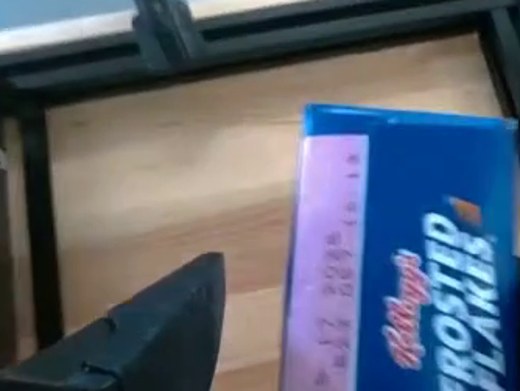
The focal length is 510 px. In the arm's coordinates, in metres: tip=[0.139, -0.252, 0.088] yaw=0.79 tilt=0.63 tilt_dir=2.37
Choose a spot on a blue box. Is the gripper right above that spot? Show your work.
Blue box: pixel (397, 379)
Going straight down, the gripper lands at: (363, 271)
Gap right in the image ≈ 0.003 m
Gap up in the image ≈ -0.021 m
Image right, in the arm's axes = (cos(yaw), sin(yaw)) = (cos(0.79), sin(0.79)) = (0.704, 0.710)
Image up, in the arm's axes = (-sin(yaw), cos(yaw)) = (-0.710, 0.704)
Move = gap right × image right + gap up × image up = 0.003 × (0.704, 0.710) + (-0.021) × (-0.710, 0.704) = (0.017, -0.013) m
New position = tip + move = (0.139, -0.252) + (0.017, -0.013) = (0.156, -0.265) m
Length of the move = √(0.017² + (-0.013)²) = 0.021 m
Lined up (within 0.02 m)? 0.021 ≥ 0.02, so no
